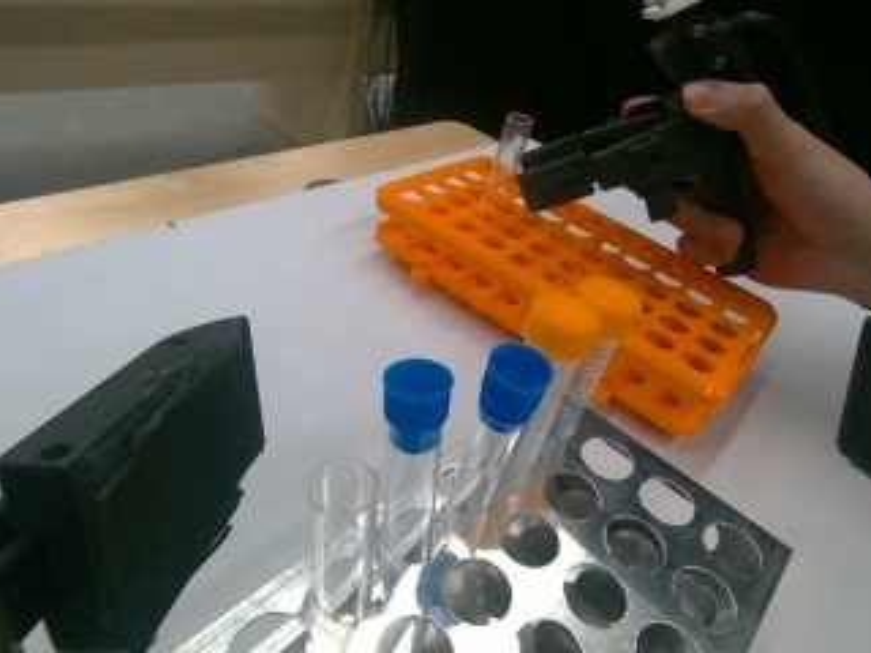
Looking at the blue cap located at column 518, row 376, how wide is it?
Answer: Approx. 1.4 centimeters
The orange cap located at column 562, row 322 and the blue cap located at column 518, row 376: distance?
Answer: Approx. 2.9 centimeters
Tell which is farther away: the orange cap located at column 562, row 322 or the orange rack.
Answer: The orange rack
